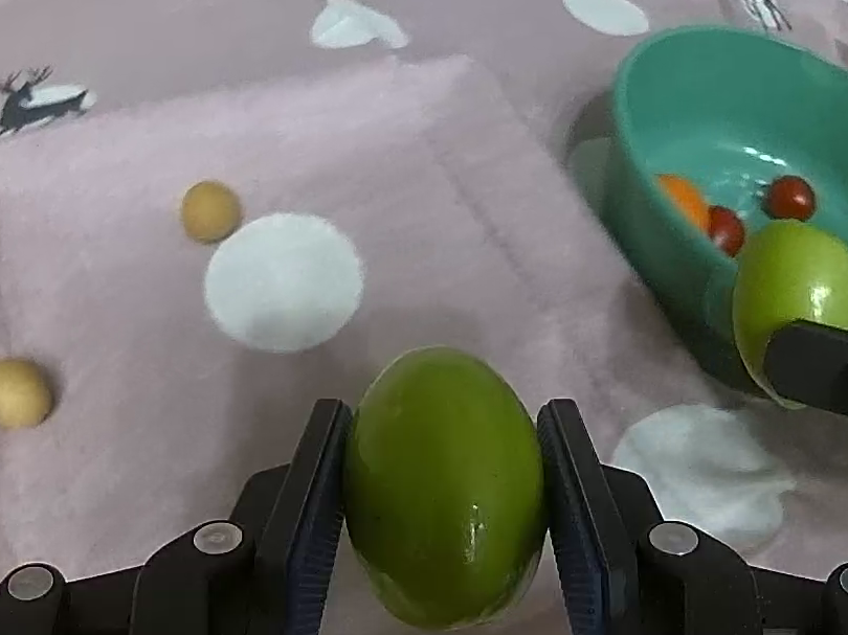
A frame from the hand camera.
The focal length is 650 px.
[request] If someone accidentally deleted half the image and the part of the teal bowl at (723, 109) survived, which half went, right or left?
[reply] Left.
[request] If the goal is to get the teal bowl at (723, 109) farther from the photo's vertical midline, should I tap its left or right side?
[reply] Left.
